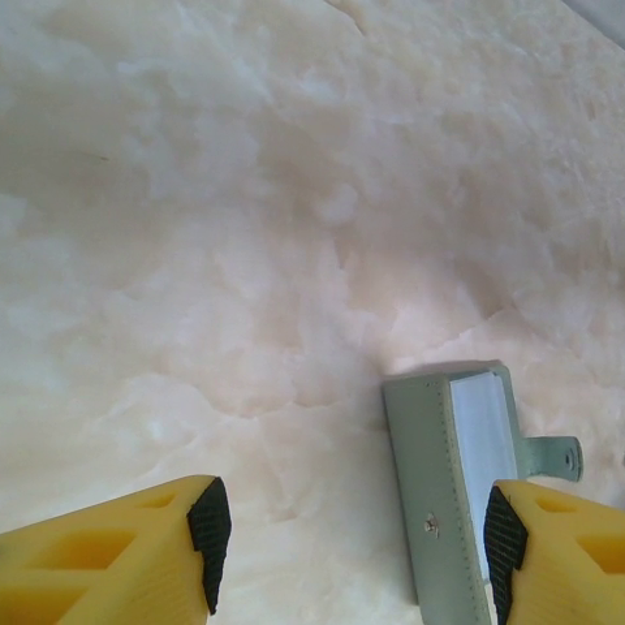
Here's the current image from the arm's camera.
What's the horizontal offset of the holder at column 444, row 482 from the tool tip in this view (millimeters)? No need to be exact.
Probably 36 mm right.
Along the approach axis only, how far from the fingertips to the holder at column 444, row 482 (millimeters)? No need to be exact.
Close to 86 mm.
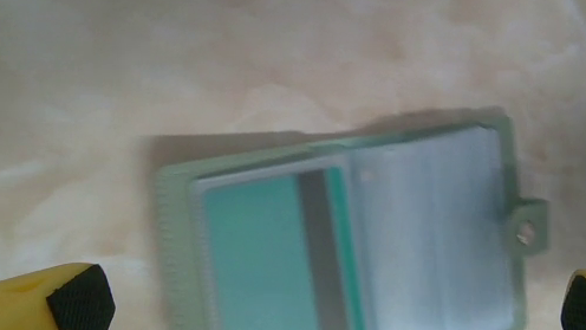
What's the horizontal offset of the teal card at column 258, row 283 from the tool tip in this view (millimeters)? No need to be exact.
Probably 27 mm left.
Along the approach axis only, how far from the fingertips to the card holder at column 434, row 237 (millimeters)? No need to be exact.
Close to 88 mm.
